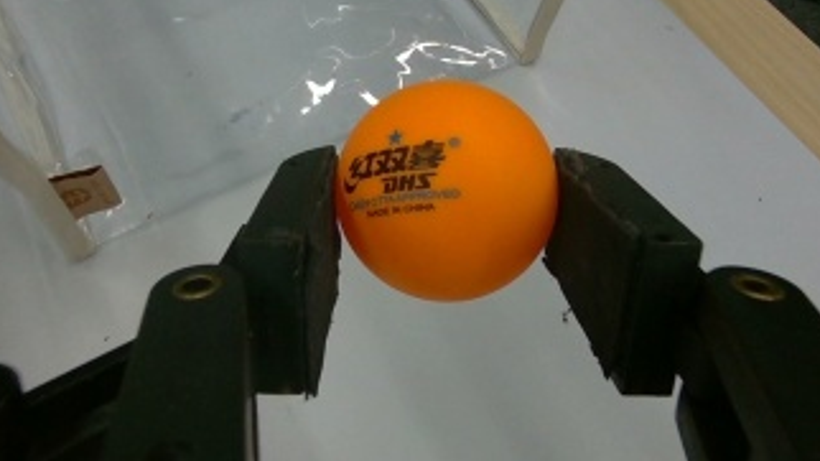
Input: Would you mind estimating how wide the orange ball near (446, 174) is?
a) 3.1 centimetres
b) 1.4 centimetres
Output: a) 3.1 centimetres
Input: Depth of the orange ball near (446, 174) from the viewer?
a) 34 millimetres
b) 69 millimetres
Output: b) 69 millimetres
